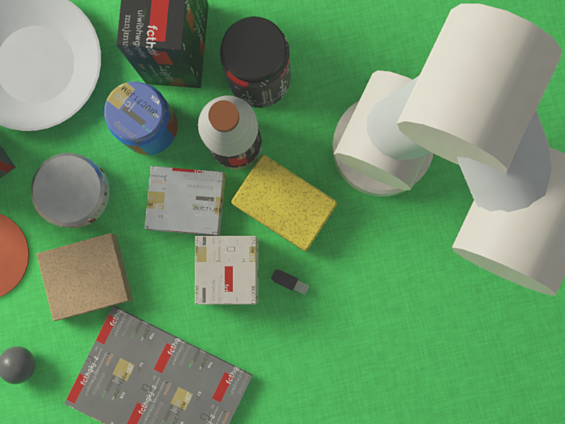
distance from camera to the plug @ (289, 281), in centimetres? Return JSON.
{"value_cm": 99.9}
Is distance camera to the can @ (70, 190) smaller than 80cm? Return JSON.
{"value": false}
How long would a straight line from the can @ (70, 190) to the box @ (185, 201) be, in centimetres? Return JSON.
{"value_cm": 13.1}
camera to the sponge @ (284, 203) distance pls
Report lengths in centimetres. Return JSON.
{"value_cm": 98.5}
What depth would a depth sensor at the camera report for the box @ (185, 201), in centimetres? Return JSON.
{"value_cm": 99.4}
